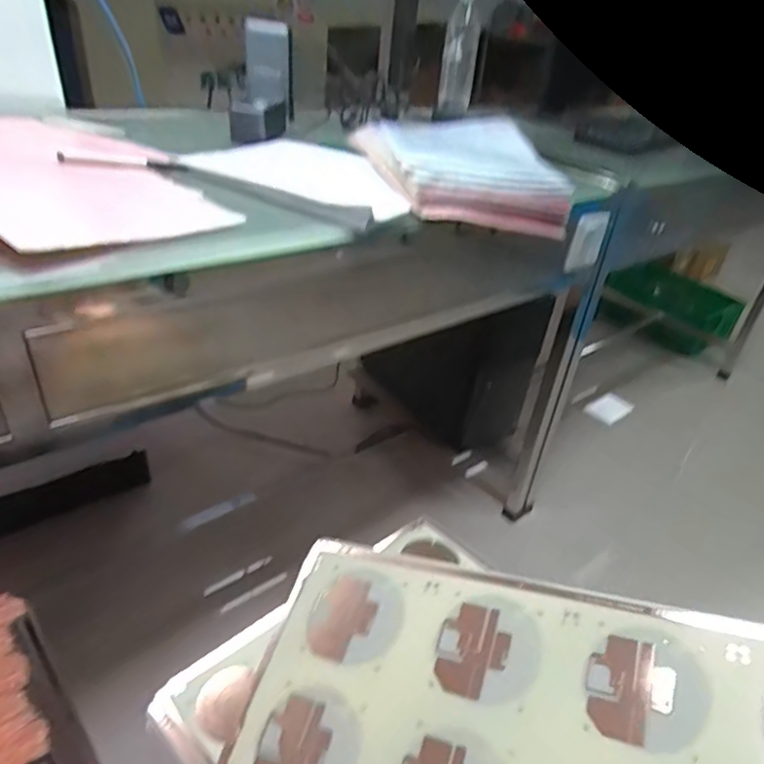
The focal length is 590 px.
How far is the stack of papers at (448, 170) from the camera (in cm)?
83.2
